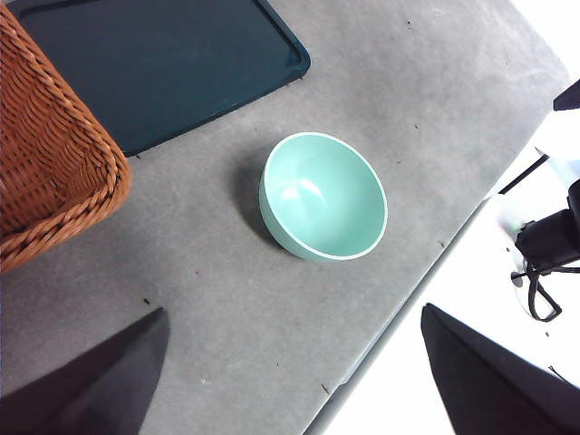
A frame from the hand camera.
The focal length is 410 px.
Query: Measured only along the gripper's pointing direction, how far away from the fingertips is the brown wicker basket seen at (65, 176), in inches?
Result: 7.0 in
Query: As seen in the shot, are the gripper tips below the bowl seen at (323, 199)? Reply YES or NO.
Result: YES
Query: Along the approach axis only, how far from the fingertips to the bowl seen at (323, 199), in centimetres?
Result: 28.3 cm
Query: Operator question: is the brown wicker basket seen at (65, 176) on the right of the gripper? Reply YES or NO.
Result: NO
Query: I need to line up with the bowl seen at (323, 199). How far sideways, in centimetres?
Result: right 2.5 cm
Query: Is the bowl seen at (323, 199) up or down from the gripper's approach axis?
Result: down
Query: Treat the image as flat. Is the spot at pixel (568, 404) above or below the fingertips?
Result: below
